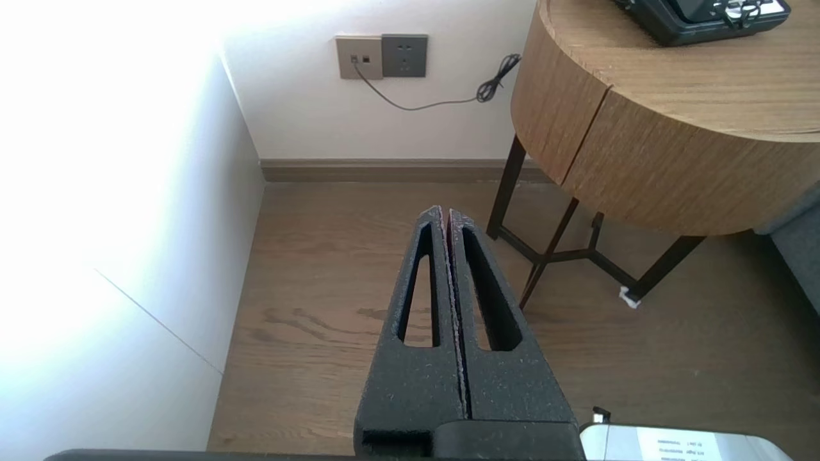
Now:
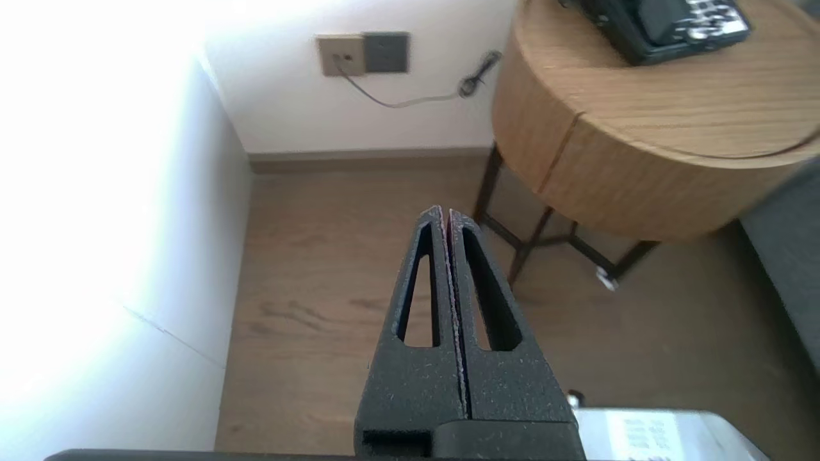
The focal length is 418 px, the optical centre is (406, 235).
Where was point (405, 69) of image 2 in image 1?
[424, 73]
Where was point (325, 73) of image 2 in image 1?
[343, 75]
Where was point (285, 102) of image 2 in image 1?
[301, 105]
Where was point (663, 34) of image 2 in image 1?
[697, 10]
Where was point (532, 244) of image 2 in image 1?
[547, 256]
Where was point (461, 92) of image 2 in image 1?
[479, 96]
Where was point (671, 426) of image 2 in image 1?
[711, 449]
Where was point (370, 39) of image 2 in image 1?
[389, 41]
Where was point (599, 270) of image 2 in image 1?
[622, 288]
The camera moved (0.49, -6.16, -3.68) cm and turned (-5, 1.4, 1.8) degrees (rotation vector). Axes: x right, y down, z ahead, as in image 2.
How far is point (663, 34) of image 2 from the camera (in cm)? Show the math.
Match in image 1: (697, 10)
Lens distortion: small
Without the rotation = (697, 10) rotated by (5, -1.4, -1.8) degrees = (689, -45)
Parallax in y = -45 - 34 = -79 px
Pixels from centre = -45 - 235 = -280 px
Depth = (focal length * move down - pixels from centre * move ahead) / parallax = (418 * (-6.16) - (-280) * (-3.68)) / (-79) = (-2574.88 - 1030.4) / (-79) = -3605.28 / (-79) = 45.6 cm
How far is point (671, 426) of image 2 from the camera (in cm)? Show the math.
Match in image 1: (711, 449)
Lens distortion: too large to triangulate
Depth by eye ~ 59.1 cm
